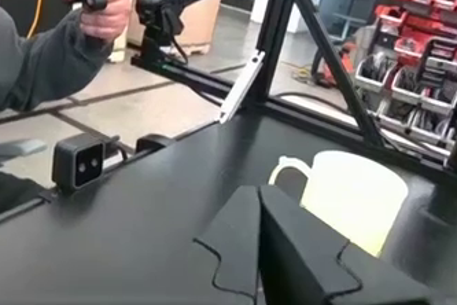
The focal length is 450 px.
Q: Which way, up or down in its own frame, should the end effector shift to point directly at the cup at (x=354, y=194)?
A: down
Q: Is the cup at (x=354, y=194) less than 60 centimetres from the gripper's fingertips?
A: yep
